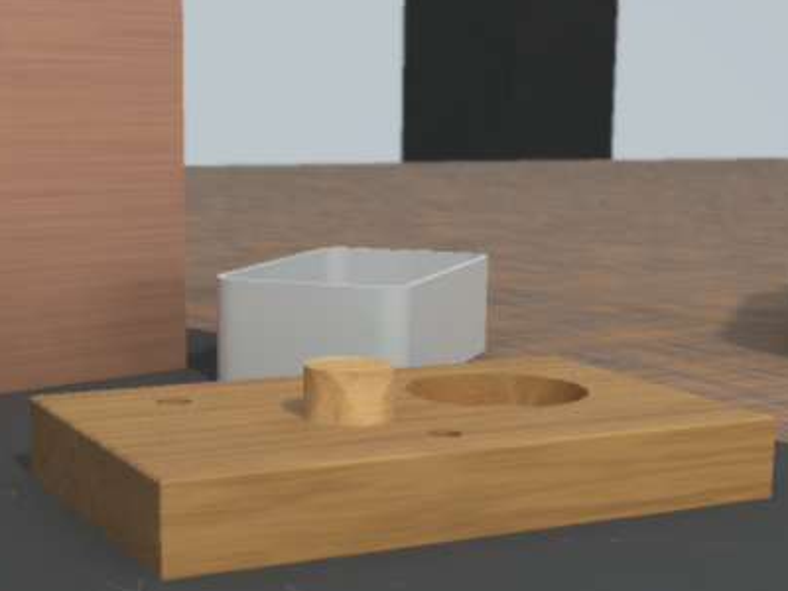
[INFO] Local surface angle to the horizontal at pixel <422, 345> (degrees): 90
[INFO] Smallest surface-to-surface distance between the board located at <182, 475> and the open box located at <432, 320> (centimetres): 3.6
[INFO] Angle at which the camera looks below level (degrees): 7
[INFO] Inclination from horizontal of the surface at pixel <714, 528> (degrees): 0
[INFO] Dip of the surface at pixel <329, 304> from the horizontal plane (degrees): 90
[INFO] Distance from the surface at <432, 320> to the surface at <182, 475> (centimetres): 15.1
